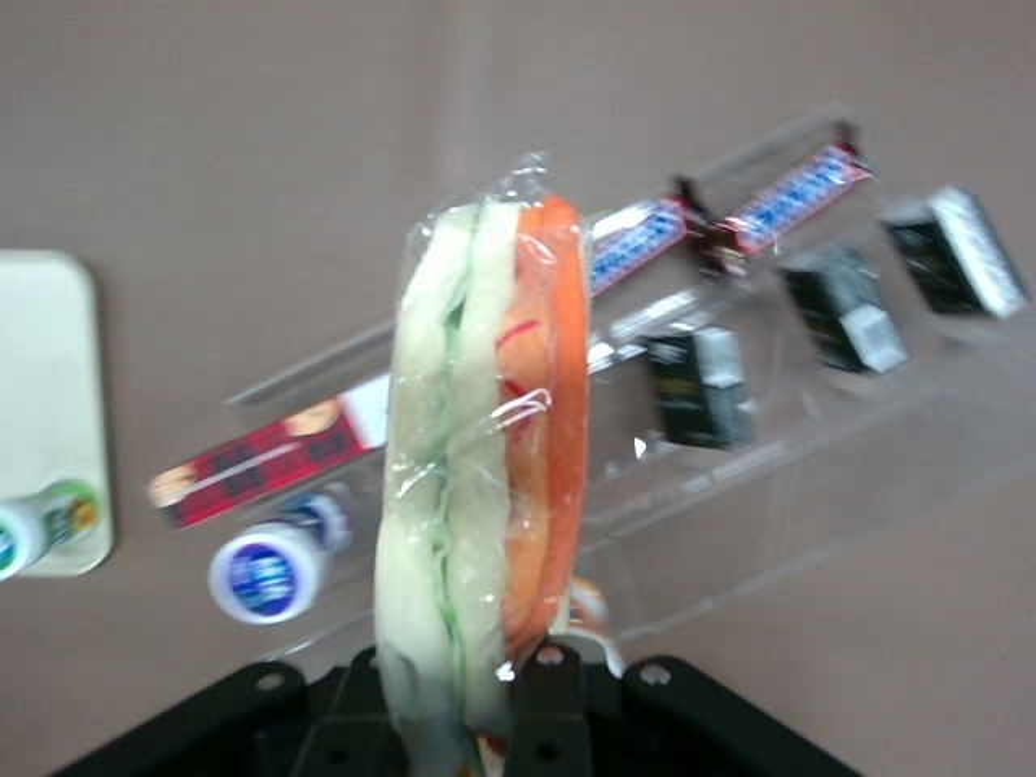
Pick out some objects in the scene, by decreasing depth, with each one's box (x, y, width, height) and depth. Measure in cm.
1. clear plastic tray: [228, 108, 808, 564], 52.0 cm
2. white tray: [0, 251, 113, 325], 51.3 cm
3. white bottle: [0, 479, 99, 102], 44.8 cm
4. chocolate bar: [591, 197, 95, 101], 44.3 cm
5. chocolate bar: [678, 121, 195, 154], 44.1 cm
6. small black box: [648, 325, 105, 123], 36.4 cm
7. small black box: [782, 244, 124, 128], 35.5 cm
8. small black box: [882, 186, 144, 131], 35.5 cm
9. white bottle: [209, 489, 144, 134], 35.0 cm

